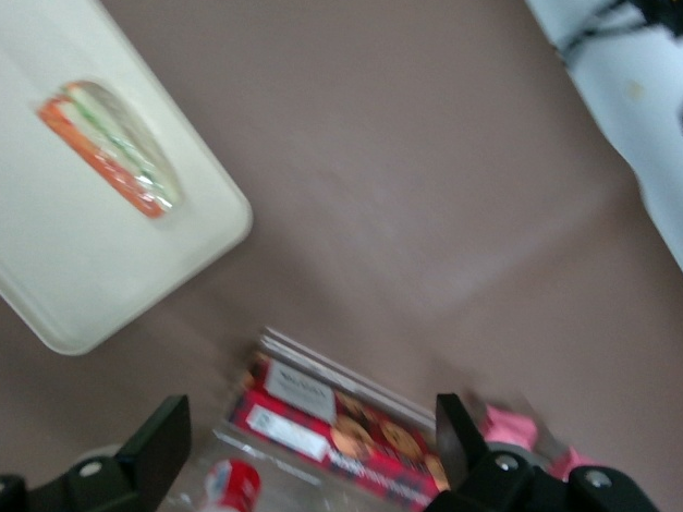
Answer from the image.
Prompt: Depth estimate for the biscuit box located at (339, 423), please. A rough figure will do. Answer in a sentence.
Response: Looking through the camera, the biscuit box located at (339, 423) is about 0.40 m away.

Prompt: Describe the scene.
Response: A wrapped sandwich lies on a pale tray at the upper left of a brownish surface. Near the bottom, a red tartan biscuit package sits by clear plastic, with a small red and white item and some shiny pink items nearby. Black gripper fingers show at the bottom edge, and a pale bluish-white object is at the top right.

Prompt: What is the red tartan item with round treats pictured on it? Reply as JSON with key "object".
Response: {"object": "biscuit package"}

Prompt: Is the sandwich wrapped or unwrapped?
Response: The sandwich looks wrapped in clear plastic.

